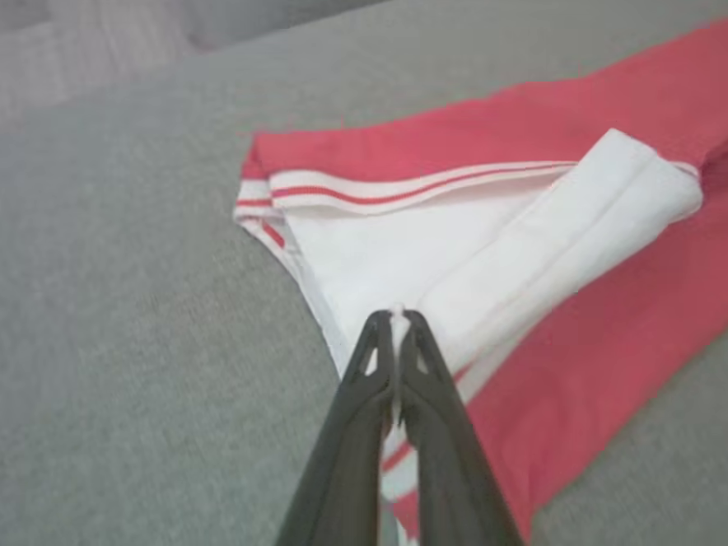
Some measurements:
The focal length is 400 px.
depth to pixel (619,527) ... 13.3 centimetres.
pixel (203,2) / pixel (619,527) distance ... 105.7 centimetres.
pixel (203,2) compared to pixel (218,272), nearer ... Pixel (218,272).
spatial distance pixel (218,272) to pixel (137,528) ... 9.8 centimetres.
